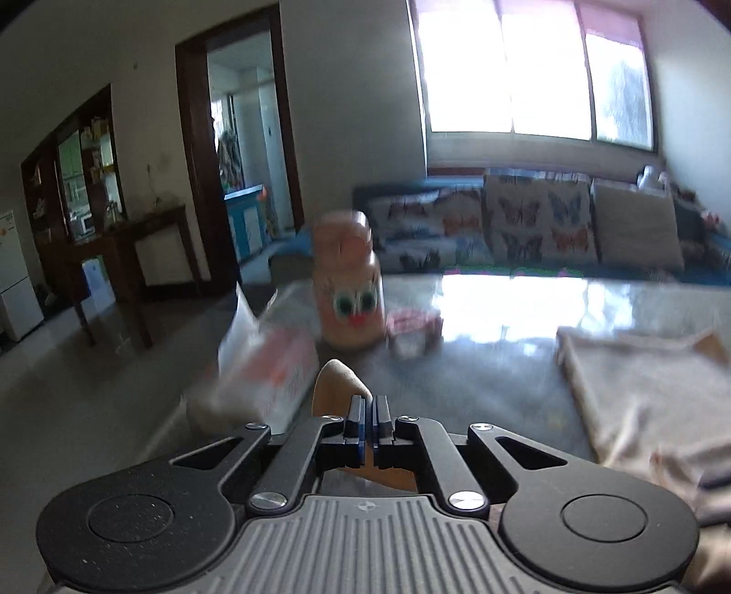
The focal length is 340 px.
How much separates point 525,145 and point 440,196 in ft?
3.74

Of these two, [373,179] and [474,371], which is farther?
[373,179]

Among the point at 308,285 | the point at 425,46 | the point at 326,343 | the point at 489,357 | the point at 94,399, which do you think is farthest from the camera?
the point at 425,46

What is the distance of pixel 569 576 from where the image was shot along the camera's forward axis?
35 mm

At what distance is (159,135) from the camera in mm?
1986

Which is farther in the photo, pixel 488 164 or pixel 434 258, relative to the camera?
pixel 488 164

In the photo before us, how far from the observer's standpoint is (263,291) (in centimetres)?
246.5

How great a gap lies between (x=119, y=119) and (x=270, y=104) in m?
1.97

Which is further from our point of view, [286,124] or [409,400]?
[286,124]

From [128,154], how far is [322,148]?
5.934 feet

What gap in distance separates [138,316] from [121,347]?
0.34 metres

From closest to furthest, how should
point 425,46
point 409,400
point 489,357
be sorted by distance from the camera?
point 409,400 → point 489,357 → point 425,46

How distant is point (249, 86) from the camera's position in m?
3.29

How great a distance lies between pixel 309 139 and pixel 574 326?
1968 mm

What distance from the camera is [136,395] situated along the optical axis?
60.27 inches

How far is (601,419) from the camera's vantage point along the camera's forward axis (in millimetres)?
255

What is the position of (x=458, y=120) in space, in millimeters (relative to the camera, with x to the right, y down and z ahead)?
(708, -1597, 2289)

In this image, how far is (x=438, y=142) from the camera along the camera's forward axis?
7.421 feet

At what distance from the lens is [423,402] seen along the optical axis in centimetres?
31.8

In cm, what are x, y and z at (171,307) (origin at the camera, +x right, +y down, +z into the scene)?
(-168.8, -12.2, 255.0)

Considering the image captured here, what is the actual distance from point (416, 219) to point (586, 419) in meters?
1.56

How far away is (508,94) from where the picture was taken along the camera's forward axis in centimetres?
209.2

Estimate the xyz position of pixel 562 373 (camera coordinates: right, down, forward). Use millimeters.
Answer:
(211, 57, 324)
